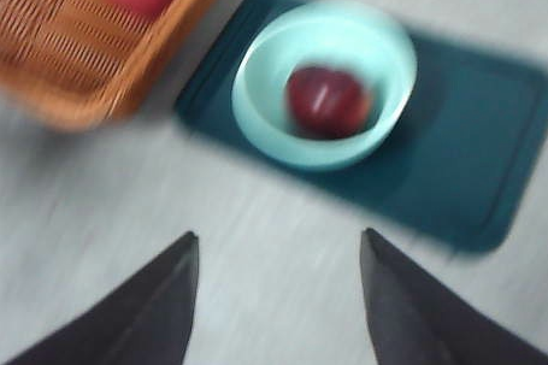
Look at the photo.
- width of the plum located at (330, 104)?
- Roughly 59 millimeters.
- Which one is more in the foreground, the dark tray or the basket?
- The dark tray.
